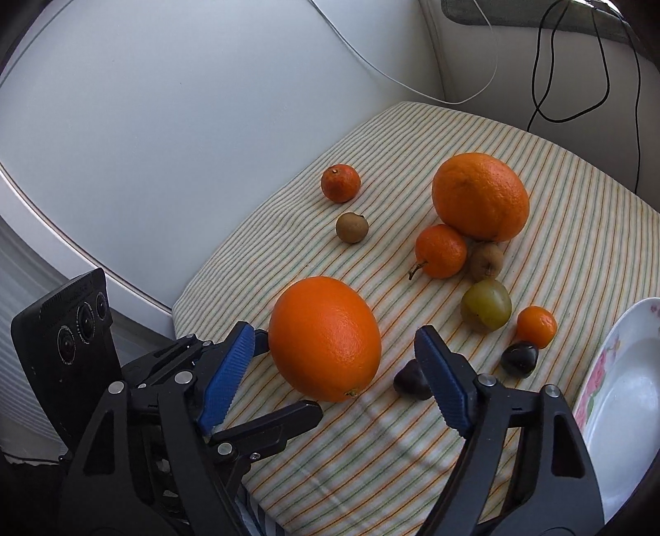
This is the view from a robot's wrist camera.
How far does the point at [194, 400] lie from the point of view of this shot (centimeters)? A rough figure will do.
~6 cm.

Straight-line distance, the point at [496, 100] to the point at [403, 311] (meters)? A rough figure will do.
~0.39 m.

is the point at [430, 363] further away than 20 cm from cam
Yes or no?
No.

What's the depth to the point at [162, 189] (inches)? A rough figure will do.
~9 in.

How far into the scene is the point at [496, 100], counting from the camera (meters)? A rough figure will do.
~0.29 m.

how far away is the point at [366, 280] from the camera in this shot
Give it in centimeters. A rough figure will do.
~19 cm.

